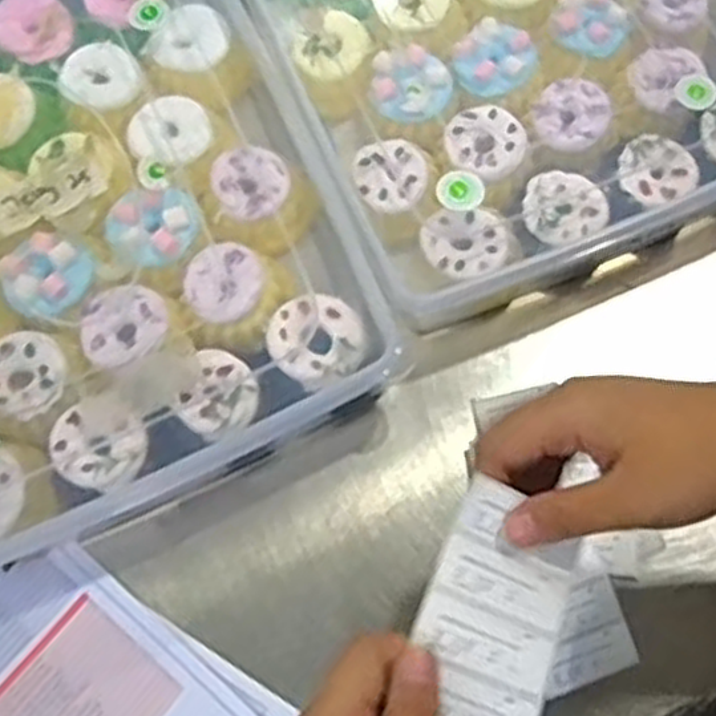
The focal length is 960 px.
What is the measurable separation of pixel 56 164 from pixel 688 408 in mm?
388

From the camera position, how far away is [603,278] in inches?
23.12

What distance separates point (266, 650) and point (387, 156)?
0.28 meters

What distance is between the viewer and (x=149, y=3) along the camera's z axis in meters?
0.59

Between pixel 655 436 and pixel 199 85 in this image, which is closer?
pixel 655 436

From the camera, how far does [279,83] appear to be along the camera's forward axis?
0.56 metres

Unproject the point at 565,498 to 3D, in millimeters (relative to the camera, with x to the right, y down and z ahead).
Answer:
(79, 53, 362)

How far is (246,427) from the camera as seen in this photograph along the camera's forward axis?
1.709 ft

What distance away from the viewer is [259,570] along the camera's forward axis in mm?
550

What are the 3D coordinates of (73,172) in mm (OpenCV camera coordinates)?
(-161, -107, 555)

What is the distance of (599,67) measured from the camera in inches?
22.54

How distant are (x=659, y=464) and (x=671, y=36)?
339mm

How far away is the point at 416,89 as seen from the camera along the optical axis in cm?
55.3

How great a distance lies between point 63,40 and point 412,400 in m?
0.32

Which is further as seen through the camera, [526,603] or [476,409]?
[476,409]

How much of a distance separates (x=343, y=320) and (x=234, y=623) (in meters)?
0.17

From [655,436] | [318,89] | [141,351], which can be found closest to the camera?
[655,436]

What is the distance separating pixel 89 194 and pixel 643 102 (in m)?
0.33

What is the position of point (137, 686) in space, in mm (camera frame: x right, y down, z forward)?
(-113, 169, 533)

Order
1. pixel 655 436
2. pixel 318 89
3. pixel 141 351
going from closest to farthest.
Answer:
1. pixel 655 436
2. pixel 141 351
3. pixel 318 89

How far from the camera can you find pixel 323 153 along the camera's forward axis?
0.55 metres

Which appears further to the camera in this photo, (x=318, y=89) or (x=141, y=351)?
(x=318, y=89)

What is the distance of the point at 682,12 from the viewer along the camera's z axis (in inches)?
22.61
